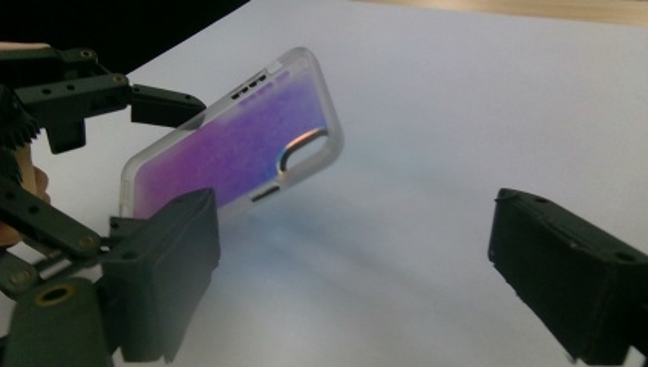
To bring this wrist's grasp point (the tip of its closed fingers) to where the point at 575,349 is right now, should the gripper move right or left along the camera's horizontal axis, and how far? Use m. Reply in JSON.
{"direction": "right", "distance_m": 0.043}

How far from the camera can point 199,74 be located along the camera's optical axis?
40.5 centimetres

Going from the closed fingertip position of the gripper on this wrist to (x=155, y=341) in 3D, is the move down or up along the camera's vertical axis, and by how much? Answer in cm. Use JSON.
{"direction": "down", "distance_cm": 2.5}

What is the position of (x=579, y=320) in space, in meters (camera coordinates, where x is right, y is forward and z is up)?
(0.052, 0.067, -0.028)

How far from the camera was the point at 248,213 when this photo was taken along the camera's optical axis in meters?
0.236

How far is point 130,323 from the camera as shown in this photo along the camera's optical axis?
6.3 centimetres

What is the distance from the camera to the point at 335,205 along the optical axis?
0.224 m

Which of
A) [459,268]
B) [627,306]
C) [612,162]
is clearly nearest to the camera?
[627,306]

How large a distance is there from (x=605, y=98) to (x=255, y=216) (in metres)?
0.263

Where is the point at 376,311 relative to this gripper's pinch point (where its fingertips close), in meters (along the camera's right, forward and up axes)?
(0.019, 0.060, -0.060)

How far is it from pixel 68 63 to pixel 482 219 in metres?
0.241

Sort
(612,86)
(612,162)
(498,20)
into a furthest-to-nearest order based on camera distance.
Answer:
1. (498,20)
2. (612,86)
3. (612,162)

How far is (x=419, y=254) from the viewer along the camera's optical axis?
0.616 ft

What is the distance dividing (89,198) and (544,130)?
1.208 ft

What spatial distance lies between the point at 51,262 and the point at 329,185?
0.157 metres

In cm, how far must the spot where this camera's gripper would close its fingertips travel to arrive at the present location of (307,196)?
12.4

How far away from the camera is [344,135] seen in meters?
0.269

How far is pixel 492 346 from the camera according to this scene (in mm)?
150

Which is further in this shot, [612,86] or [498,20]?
[498,20]

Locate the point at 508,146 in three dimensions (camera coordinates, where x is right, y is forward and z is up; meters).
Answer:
(0.126, 0.225, 0.025)

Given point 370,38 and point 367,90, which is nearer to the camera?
point 367,90

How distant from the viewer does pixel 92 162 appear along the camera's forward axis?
32.9cm

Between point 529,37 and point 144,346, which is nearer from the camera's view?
point 144,346

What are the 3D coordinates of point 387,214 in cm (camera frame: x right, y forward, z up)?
(4.0, 21.0, -2.0)

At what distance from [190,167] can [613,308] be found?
0.614ft

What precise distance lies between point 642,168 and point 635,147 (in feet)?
0.059

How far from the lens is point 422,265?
0.601 ft
